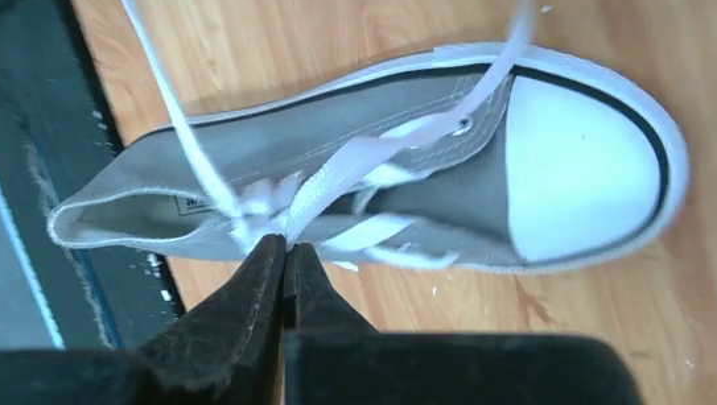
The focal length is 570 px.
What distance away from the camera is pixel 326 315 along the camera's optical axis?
0.303 ft

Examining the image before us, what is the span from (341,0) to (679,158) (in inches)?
5.95

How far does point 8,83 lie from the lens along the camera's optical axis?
348mm

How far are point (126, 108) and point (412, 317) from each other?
0.659 ft

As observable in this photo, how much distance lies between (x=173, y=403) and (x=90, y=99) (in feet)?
1.089

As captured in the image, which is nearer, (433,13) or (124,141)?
(433,13)

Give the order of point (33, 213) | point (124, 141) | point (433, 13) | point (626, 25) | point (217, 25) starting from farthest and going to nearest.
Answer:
point (33, 213) → point (124, 141) → point (217, 25) → point (433, 13) → point (626, 25)

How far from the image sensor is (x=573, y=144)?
0.229 m

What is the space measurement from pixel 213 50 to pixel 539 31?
0.159 meters

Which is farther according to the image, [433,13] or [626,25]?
[433,13]

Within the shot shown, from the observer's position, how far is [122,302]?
1.214 feet

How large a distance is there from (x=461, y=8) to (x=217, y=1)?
0.404 feet

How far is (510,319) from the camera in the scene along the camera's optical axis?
270mm

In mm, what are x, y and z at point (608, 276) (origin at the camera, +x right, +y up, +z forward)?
(103, -31, 247)

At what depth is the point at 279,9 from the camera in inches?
10.52

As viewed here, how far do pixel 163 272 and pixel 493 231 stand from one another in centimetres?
21.0

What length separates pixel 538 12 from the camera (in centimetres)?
22.7

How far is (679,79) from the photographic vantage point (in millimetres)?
216

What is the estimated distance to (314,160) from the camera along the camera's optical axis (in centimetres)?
25.9

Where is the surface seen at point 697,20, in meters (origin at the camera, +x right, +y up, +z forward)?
(0.120, 0.065, 0.209)

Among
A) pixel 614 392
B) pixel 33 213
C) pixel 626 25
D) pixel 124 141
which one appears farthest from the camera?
pixel 33 213

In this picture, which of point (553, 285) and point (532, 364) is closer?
point (532, 364)

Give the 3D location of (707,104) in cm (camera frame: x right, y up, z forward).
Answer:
(12.7, 3.6, 21.6)
